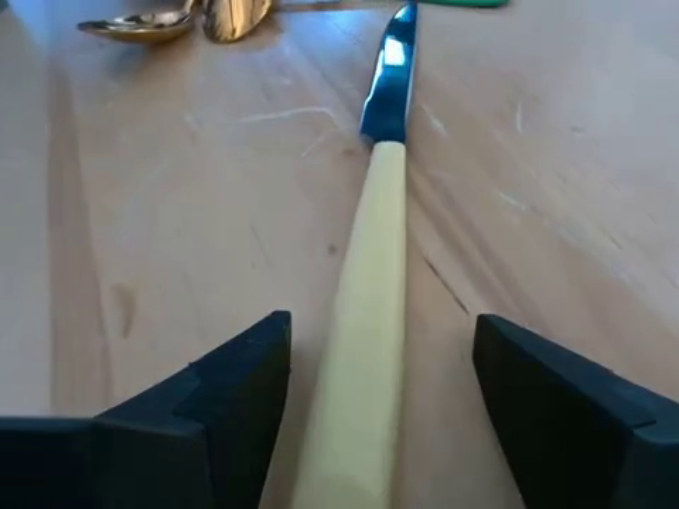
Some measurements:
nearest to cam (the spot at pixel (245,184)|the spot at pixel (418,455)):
the spot at pixel (418,455)
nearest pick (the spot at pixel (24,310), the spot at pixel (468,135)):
the spot at pixel (24,310)
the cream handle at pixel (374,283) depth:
4.0 inches
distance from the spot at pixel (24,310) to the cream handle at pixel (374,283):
3.5 inches
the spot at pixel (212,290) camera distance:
4.6 inches
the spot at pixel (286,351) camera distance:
3.8 inches
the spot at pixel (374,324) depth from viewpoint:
3.8 inches
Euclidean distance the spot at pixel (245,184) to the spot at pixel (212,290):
1.5 inches
